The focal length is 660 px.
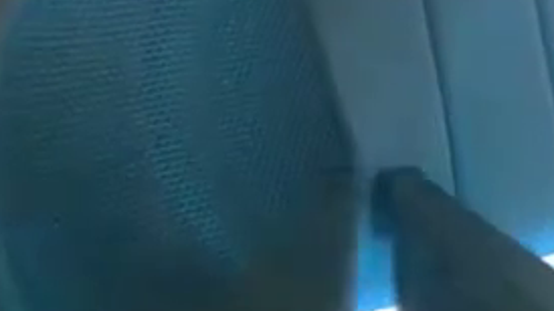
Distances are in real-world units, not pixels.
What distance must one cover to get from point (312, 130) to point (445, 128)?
24 millimetres

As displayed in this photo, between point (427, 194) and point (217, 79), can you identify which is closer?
point (427, 194)

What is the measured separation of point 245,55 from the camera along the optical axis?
0.373 ft

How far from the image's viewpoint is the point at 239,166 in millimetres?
115

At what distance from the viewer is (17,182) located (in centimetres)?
11.2

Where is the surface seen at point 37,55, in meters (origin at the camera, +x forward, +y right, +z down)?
(0.112, -0.040, -0.017)

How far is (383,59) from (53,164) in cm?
5.8

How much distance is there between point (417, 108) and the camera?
0.368 feet

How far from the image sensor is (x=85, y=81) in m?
0.114

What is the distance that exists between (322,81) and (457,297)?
0.159ft

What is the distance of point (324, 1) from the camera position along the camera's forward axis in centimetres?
10.9

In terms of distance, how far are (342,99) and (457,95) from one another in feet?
0.070

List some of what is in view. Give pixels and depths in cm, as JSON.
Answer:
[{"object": "open footbed", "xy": [164, 112], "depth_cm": 11.5}]

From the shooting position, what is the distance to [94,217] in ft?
0.375

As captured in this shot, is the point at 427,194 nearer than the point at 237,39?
Yes

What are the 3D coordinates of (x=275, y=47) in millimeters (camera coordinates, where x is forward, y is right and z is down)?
(112, 0, -19)

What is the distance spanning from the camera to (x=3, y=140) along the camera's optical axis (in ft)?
0.368

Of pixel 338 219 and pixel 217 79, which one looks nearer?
pixel 338 219
